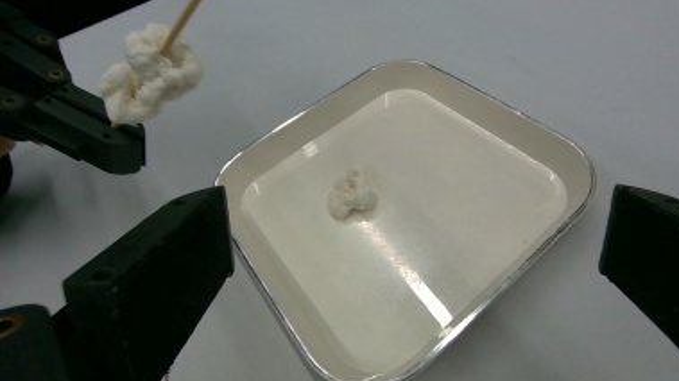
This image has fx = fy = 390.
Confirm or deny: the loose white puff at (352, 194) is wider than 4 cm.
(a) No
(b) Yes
a
